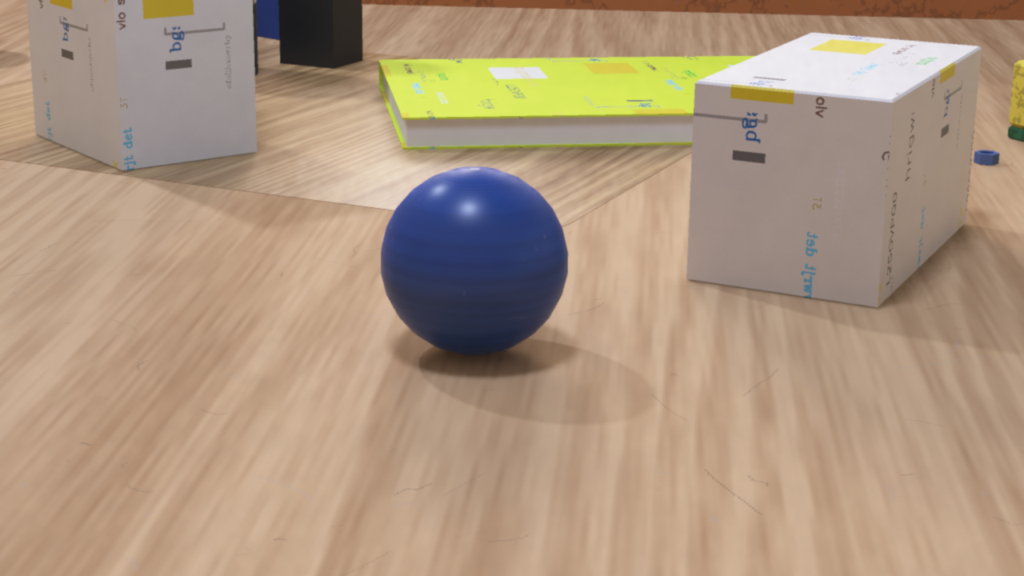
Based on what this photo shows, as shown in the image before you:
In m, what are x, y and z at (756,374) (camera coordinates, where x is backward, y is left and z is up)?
(-0.522, -0.072, -0.026)

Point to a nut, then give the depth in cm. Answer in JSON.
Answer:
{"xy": [986, 158], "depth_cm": 79.5}

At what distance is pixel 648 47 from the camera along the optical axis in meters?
1.107

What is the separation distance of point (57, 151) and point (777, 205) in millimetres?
362

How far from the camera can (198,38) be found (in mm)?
767

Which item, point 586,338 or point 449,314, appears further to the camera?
point 586,338

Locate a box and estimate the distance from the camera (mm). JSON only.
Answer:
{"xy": [830, 166], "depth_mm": 580}

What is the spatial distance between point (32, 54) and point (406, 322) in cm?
37.1

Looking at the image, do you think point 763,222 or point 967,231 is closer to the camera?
point 763,222

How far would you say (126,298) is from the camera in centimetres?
58.7

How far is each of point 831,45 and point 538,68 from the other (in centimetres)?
28.9

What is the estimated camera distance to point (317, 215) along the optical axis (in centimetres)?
69.5

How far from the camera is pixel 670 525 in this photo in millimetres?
419

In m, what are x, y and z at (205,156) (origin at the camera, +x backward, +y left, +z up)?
(-0.783, 0.137, 0.059)

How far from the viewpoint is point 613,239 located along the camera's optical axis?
2.185 feet

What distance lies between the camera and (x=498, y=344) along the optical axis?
1.706ft

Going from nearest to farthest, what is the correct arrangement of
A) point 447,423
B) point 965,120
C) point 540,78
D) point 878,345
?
point 447,423, point 878,345, point 965,120, point 540,78

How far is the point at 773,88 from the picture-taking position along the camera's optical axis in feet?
1.912

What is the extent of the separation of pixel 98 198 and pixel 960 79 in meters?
0.343
